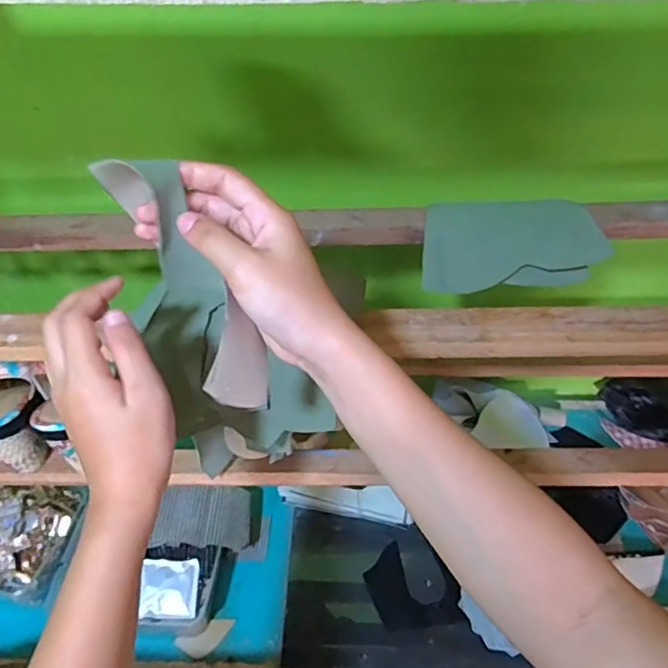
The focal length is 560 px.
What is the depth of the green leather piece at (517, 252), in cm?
55.6
